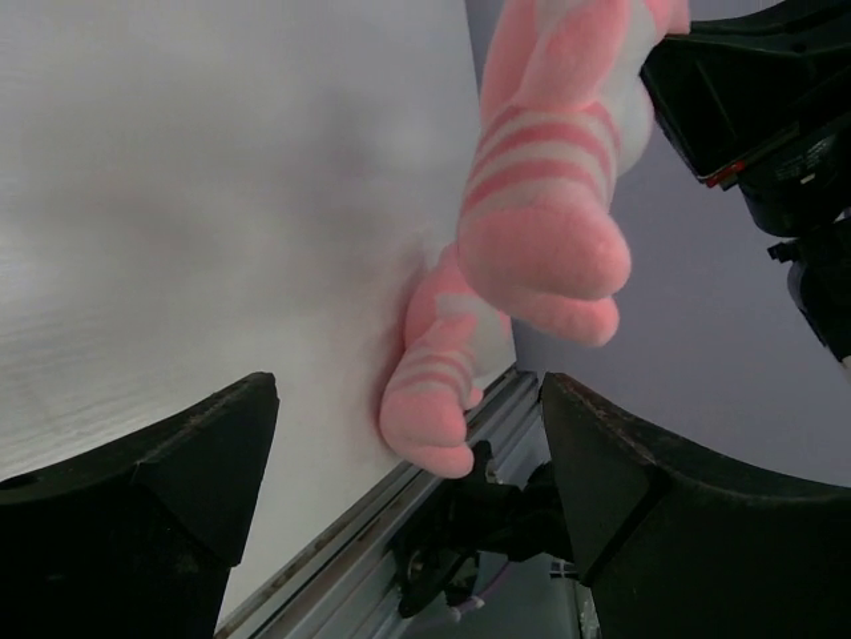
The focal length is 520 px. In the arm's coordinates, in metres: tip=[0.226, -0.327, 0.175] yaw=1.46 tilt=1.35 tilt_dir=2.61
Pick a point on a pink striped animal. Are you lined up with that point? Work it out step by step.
Pink striped animal: at (454, 332)
Going straight down, the gripper lands at: (88, 403)
Gap right in the image ≈ 0.231 m
Gap up in the image ≈ 0.065 m
Image right, in the arm's axes = (cos(yaw), sin(yaw)) = (cos(1.46), sin(1.46)) = (0.111, 0.994)
Image up, in the arm's axes = (-sin(yaw), cos(yaw)) = (-0.994, 0.111)
Move = gap right × image right + gap up × image up = 0.231 × (0.111, 0.994) + 0.065 × (-0.994, 0.111) = (-0.039, 0.237) m
New position = tip + move = (0.226, -0.327) + (-0.039, 0.237) = (0.187, -0.090) m
Length of the move = √((-0.039)² + 0.237²) = 0.240 m
Lined up (within 0.02 m)? 0.240 ≥ 0.02, so no
